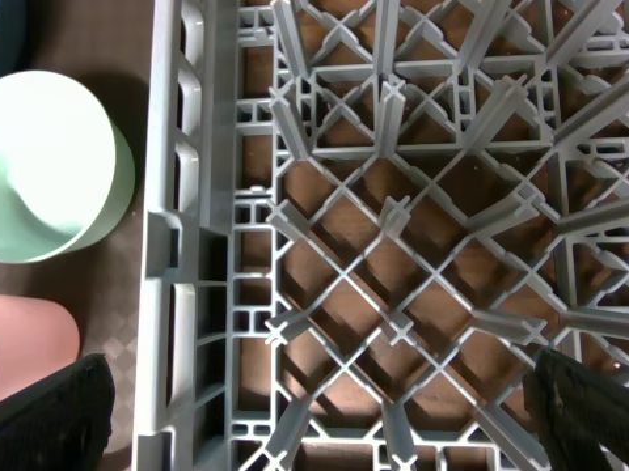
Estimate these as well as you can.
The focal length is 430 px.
**How much space is there between your fingertips and the mint-green bowl at (22, 165)?
1: 203.4 cm 2: 107.4 cm 3: 56.7 cm 4: 30.0 cm**
4

